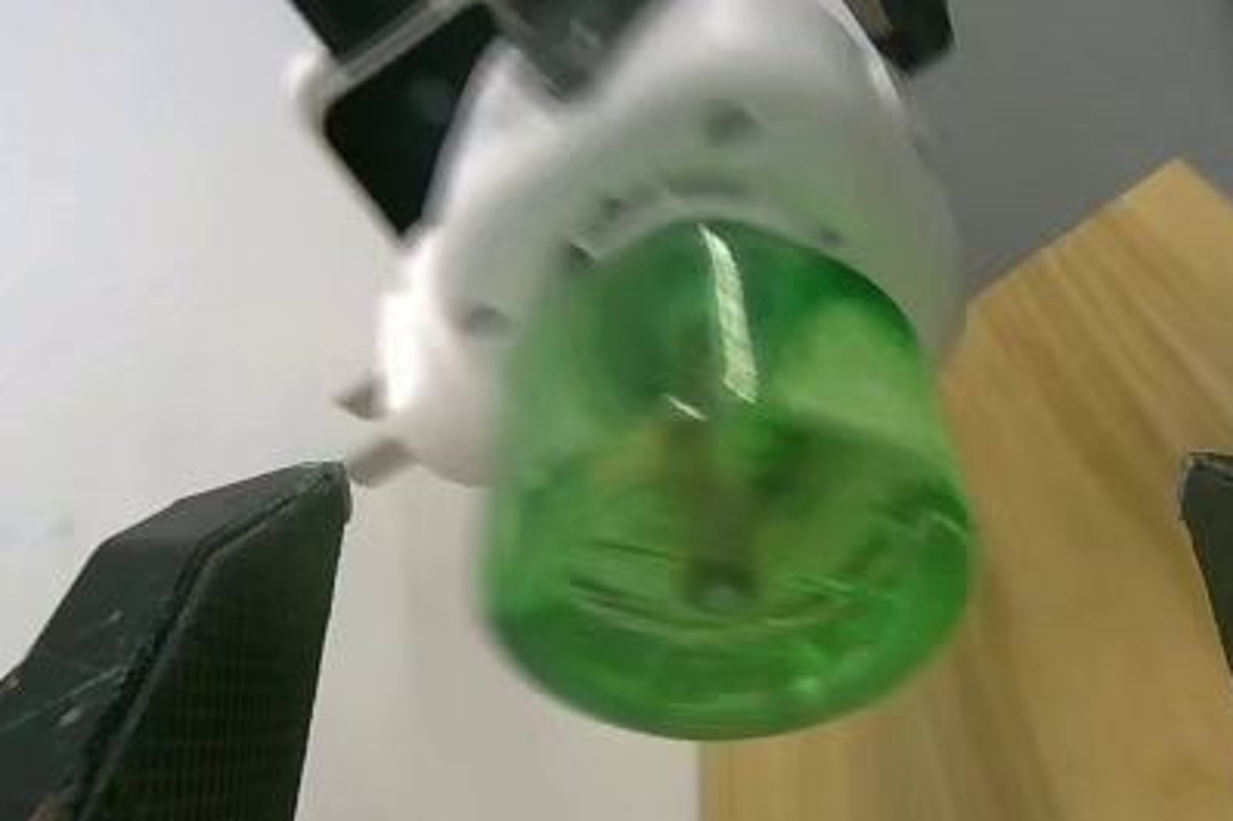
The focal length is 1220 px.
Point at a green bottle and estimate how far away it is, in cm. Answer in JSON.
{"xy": [726, 543], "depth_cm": 11.2}
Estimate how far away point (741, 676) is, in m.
0.118
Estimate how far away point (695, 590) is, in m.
0.114
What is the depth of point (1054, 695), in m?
0.409
